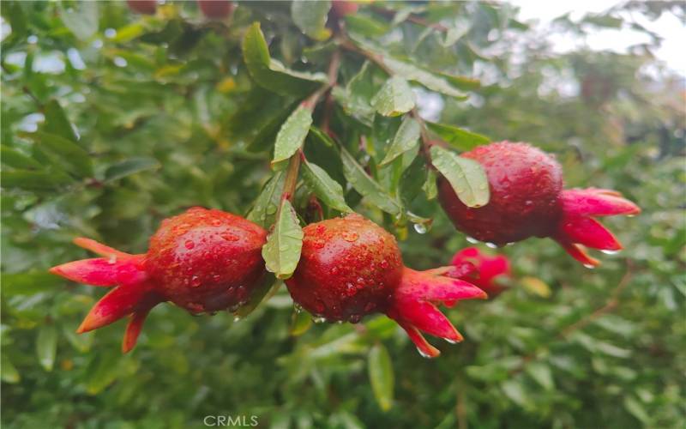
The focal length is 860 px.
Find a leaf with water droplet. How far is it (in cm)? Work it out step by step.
Location: (284, 243)
Edges: (279, 277), (290, 202)
Span in pixels = sqrt((290 - 279)^2 + (277 - 202)^2) = 76 px
Physical span: about 2.4 cm
Depth = focal length * physical span / span in pixels = 860 * 2.4 / 76 = 27.2 cm
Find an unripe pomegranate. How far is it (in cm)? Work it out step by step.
Location: (173, 270)
Edges: (51, 272), (262, 244)
Span in pixels = sqrt((262 - 51)^2 + (272 - 244)^2) = 213 px
Physical span: about 6.8 cm
Depth = focal length * physical span / span in pixels = 860 * 6.8 / 213 = 27.5 cm
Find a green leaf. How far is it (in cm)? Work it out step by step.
Location: (274, 68)
Edges: (243, 44), (311, 91)
Span in pixels = sqrt((311 - 243)^2 + (91 - 44)^2) = 83 px
Physical span: about 3.3 cm
Depth = focal length * physical span / span in pixels = 860 * 3.3 / 83 = 34.2 cm
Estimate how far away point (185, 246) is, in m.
0.270
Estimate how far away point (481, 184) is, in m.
0.294
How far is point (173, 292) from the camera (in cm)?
27.3
